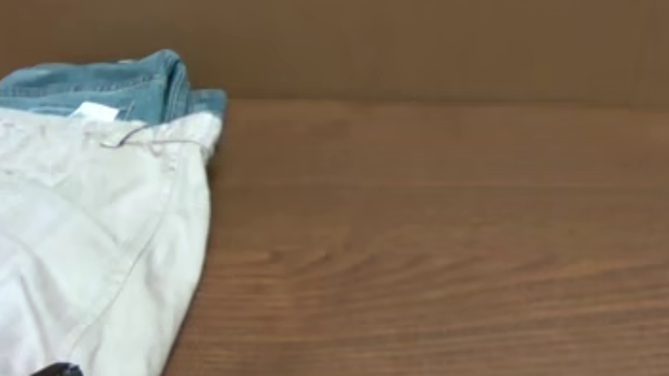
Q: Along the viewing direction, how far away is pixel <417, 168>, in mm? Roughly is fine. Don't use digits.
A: five hundred nine millimetres
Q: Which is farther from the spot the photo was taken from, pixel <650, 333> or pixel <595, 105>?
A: pixel <595, 105>
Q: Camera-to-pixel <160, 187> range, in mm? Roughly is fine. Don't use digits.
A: four hundred thirty-five millimetres
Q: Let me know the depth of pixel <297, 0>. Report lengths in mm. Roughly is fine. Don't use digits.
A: five hundred eighty-nine millimetres
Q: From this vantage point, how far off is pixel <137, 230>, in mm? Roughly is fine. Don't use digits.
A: three hundred ninety-eight millimetres
